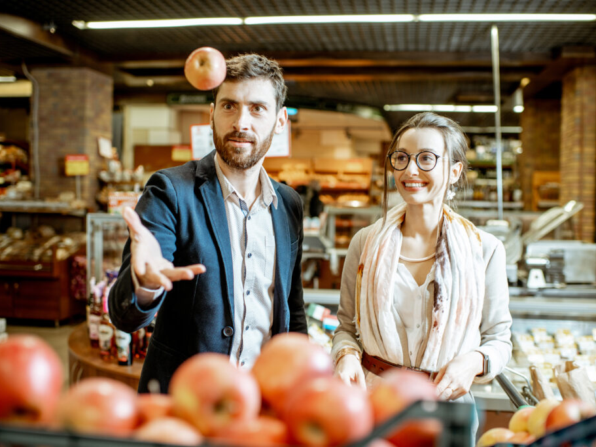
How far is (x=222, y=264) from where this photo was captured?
1338mm

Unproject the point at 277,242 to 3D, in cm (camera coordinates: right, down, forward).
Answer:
(-6, 6, 146)

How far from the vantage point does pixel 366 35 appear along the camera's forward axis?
6103 millimetres

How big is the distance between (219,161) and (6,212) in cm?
730

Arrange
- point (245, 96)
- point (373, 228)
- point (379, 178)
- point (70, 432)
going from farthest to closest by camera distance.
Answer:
point (379, 178), point (373, 228), point (245, 96), point (70, 432)

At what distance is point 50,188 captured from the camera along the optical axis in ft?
24.0

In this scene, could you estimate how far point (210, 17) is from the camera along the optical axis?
558 centimetres

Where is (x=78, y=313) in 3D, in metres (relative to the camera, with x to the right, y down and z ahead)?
(-2.96, 1.21, 6.40)

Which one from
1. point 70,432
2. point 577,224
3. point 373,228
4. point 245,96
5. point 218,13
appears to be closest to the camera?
point 70,432

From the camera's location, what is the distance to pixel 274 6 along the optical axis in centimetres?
521

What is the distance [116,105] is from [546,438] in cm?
1030

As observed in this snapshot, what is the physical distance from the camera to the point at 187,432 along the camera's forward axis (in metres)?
0.46

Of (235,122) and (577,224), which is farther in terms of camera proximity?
(577,224)

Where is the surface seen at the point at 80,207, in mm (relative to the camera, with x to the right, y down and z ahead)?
(-3088, -223, 6767)

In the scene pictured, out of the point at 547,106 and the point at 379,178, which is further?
the point at 379,178

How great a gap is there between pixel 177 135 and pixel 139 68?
2007 mm

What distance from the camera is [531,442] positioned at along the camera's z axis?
24.9 inches

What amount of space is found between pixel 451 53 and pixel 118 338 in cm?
607

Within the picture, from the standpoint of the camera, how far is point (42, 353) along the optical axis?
0.50 m

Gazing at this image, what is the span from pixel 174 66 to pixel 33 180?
9.45 feet

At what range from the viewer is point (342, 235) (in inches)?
230

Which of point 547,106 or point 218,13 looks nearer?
point 218,13

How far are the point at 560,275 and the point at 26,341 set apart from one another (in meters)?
3.61
